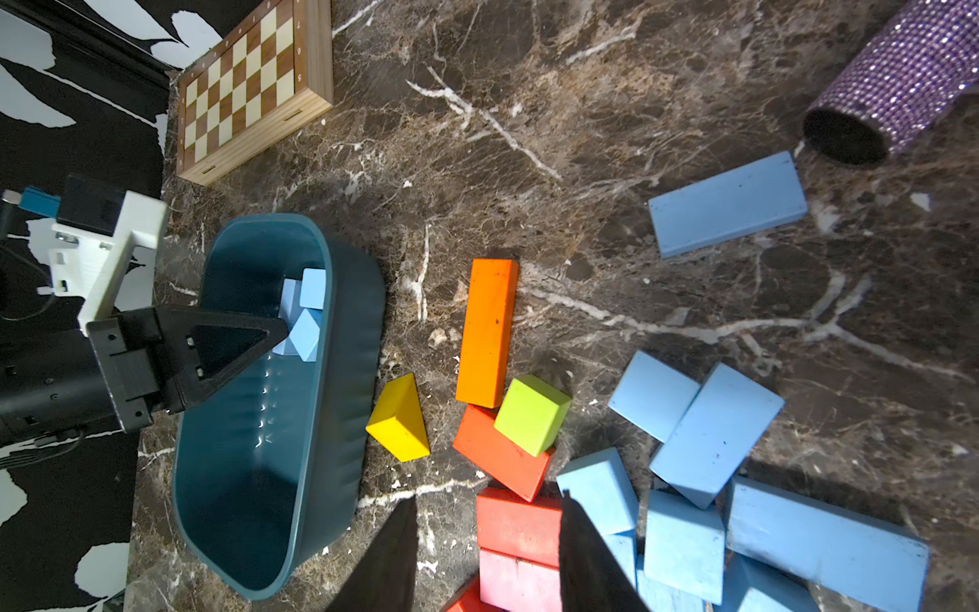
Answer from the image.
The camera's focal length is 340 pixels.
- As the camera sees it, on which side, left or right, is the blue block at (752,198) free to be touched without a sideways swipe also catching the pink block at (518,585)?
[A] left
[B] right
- B
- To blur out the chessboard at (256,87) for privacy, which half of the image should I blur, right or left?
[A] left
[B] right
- A
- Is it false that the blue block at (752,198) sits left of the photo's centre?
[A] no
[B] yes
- B
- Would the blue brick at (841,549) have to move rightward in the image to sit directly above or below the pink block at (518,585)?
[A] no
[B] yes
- A
